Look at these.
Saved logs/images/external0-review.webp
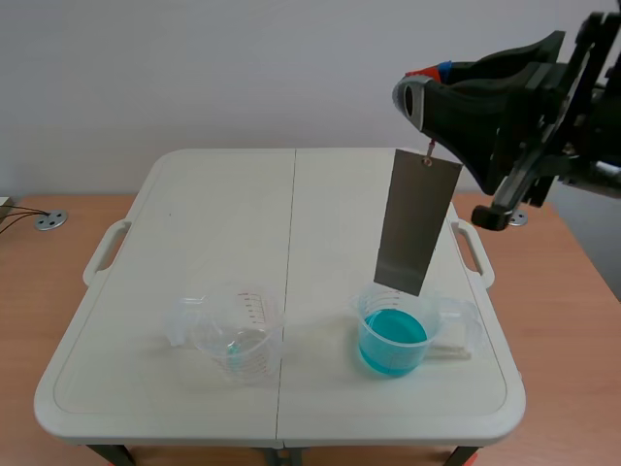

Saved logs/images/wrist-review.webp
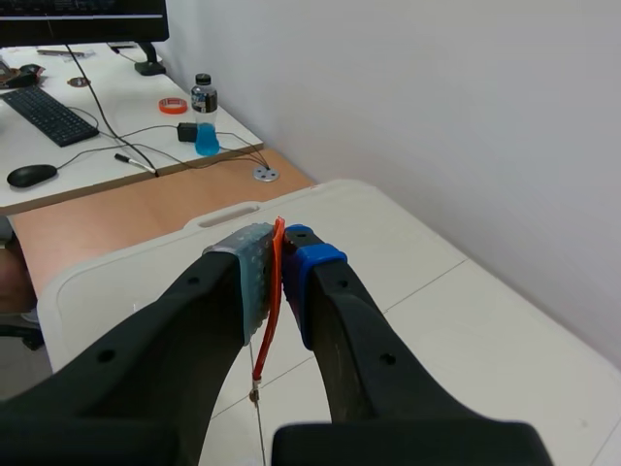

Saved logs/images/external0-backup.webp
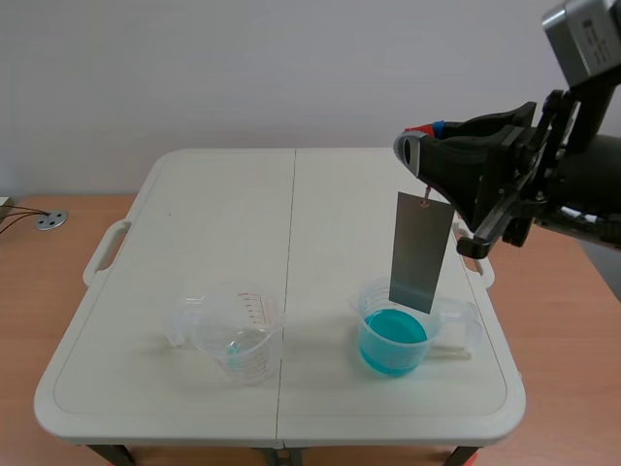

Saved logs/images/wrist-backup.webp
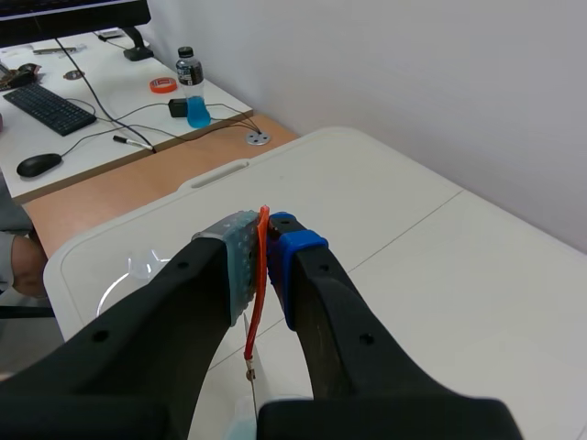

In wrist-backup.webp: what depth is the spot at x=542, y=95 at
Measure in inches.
20.5 in
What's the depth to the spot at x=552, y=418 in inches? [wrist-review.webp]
16.7 in
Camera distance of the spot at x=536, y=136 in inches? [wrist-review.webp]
22.6 in
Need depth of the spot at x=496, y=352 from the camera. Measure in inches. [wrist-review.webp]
18.9 in
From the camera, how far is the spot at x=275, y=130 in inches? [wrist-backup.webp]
42.4 in
